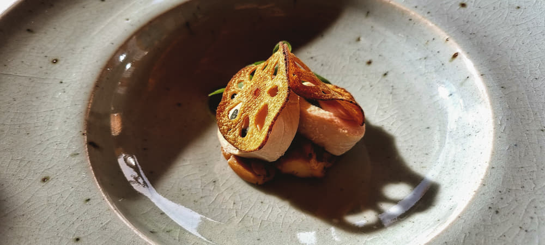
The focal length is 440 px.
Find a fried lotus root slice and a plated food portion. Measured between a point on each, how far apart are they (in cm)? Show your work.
Fried lotus root slice: pixel (254, 103), depth ~ 18.0 cm
Plated food portion: pixel (285, 120), depth ~ 18.5 cm
Difference across the image ~ 1.5 cm
Depth difference = 18.5 - 18.0 = 0.5 cm
Distance = sqrt(difference across the image**2 + depth difference**2) = sqrt(1.5**2 + 0.5**2) = 1.6 cm
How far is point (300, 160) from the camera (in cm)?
20.0
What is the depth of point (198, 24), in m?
0.241
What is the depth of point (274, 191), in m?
0.207
